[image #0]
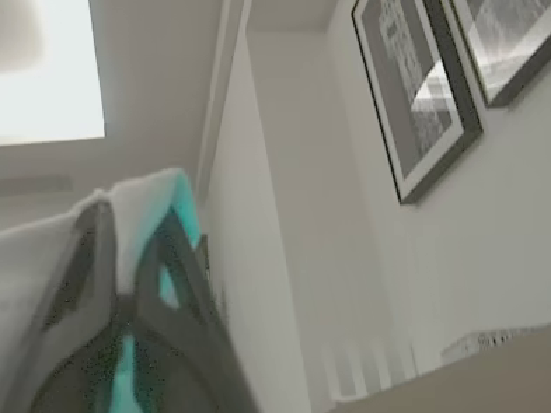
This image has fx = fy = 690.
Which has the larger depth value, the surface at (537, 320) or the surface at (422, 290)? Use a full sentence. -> Of the surface at (537, 320) and the surface at (422, 290), the more remote from the camera is the surface at (422, 290).
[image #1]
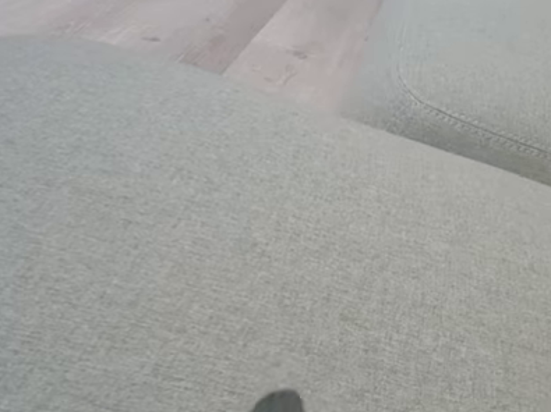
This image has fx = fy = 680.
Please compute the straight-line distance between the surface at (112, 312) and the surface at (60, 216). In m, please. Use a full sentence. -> The 3D distance between the surface at (112, 312) and the surface at (60, 216) comes to 0.06 metres.
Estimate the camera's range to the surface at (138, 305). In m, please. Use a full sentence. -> Seen from the camera, the surface at (138, 305) lies at a depth of 0.25 metres.
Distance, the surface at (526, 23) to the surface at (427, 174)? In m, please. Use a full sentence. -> The surface at (526, 23) and the surface at (427, 174) sit about 0.49 metres from each other.
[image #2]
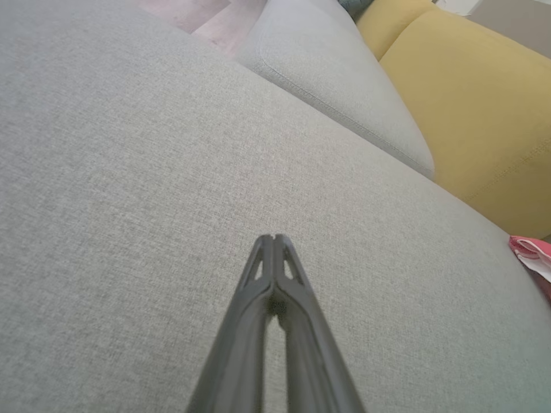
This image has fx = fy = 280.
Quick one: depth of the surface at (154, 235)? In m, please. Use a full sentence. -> The distance between the lens and the surface at (154, 235) is 0.16 metres.
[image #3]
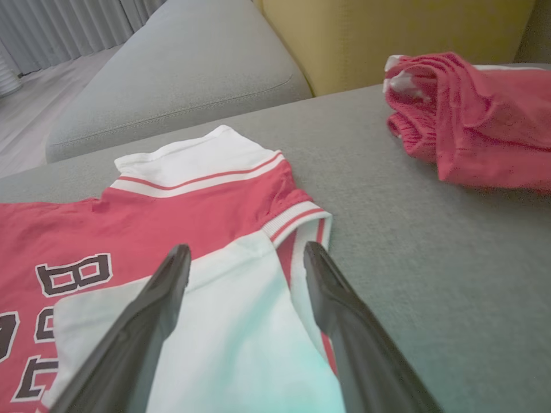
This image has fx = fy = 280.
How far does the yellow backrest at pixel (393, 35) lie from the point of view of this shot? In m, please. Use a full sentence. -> Looking through the camera, the yellow backrest at pixel (393, 35) is about 0.43 metres away.
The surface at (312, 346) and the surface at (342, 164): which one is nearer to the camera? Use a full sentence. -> From the camera's viewpoint, the closer of the surface at (312, 346) and the surface at (342, 164) is the surface at (312, 346).
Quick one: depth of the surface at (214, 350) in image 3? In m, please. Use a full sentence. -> From where the picture was taken, the surface at (214, 350) in image 3 is about 0.13 metres away.
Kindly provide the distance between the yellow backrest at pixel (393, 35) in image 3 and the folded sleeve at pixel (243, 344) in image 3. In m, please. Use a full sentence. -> The folded sleeve at pixel (243, 344) in image 3 lies at a distance from the yellow backrest at pixel (393, 35) in image 3 of about 0.47 metres.
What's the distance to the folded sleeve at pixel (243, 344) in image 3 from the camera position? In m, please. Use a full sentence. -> The z-distance from the camera to the folded sleeve at pixel (243, 344) in image 3 is 0.13 metres.
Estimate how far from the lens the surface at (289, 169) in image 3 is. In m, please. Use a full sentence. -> The distance from the camera to the surface at (289, 169) in image 3 is 0.22 metres.
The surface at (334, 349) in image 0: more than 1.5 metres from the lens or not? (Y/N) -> Y
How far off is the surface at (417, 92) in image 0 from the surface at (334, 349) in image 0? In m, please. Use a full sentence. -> The surface at (334, 349) in image 0 and the surface at (417, 92) in image 0 are 0.76 metres apart.
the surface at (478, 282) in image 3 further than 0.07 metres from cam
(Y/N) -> Y
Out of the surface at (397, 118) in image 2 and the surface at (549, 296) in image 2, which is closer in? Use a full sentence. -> Weighing the surface at (397, 118) in image 2 against the surface at (549, 296) in image 2 for camera distance, the nearer is the surface at (549, 296) in image 2.
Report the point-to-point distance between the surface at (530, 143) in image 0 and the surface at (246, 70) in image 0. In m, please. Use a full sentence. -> The distance from the surface at (530, 143) in image 0 to the surface at (246, 70) in image 0 is 1.30 metres.
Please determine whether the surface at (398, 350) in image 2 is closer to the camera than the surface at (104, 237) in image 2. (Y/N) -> N
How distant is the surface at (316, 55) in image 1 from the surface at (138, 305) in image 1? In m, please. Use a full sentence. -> The distance from the surface at (138, 305) in image 1 to the surface at (316, 55) in image 1 is 1.44 metres.
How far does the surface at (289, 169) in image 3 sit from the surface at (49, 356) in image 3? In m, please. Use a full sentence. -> The Euclidean distance from the surface at (49, 356) in image 3 to the surface at (289, 169) in image 3 measures 0.20 metres.
